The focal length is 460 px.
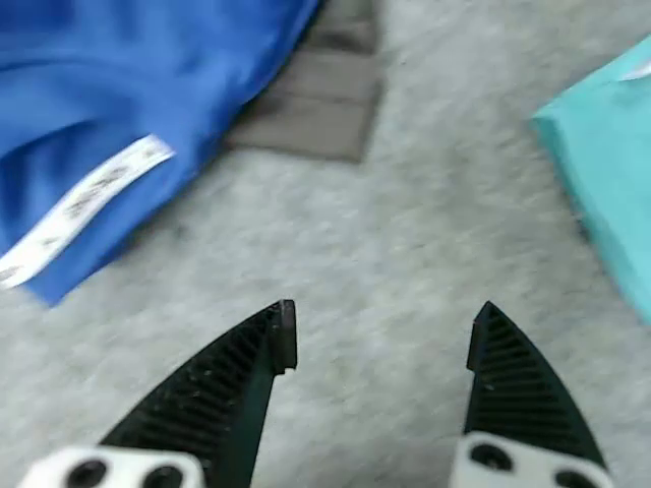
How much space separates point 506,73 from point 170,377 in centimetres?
18.3

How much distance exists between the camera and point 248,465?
3.79 inches

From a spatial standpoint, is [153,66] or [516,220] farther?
[516,220]

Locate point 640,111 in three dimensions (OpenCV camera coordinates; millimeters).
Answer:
(135, -52, 190)

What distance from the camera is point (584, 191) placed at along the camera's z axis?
0.643ft

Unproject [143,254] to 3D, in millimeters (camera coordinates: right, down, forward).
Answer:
(-77, 8, 212)

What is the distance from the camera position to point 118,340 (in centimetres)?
21.8

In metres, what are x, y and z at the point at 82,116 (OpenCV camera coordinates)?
(-0.081, -0.042, 0.163)

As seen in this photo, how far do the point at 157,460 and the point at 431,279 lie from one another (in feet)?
0.543

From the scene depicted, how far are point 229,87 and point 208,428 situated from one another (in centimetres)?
12.3

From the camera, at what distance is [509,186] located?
21.0cm

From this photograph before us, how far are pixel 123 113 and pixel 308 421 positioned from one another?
0.161m

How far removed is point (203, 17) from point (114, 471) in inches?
5.70

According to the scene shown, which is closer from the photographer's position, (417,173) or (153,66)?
(153,66)

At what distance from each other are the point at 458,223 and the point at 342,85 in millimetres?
81

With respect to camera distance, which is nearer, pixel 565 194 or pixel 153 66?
pixel 153 66

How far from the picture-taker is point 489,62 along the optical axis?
0.655ft

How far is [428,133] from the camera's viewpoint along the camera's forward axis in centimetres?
20.5

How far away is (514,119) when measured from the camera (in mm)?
205

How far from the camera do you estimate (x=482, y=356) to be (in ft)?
0.340

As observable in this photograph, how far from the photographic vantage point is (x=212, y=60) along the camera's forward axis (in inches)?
6.55
